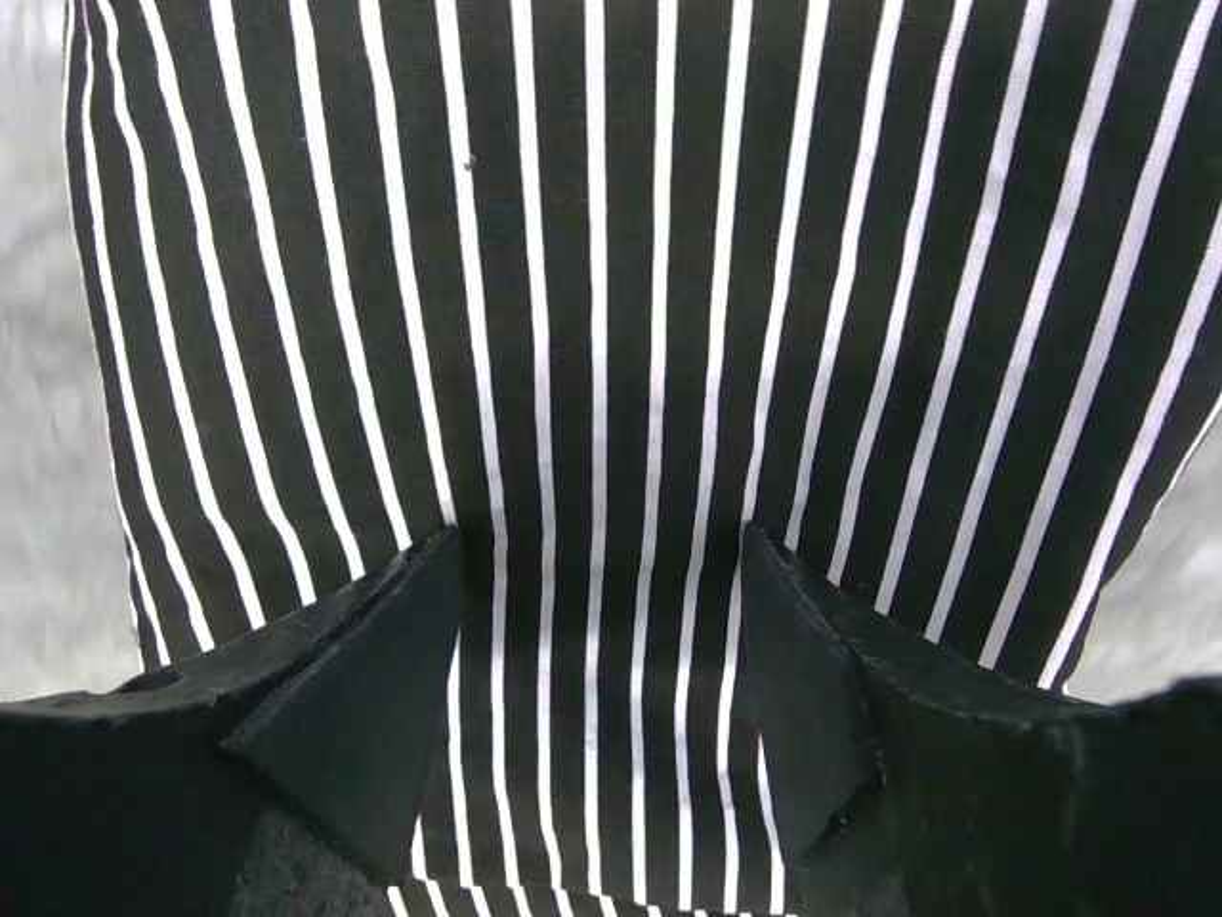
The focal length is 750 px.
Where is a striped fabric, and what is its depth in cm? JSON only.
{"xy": [596, 285], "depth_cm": 12.7}
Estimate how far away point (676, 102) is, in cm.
11.6
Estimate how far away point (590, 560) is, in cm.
14.9
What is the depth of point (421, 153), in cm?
12.1
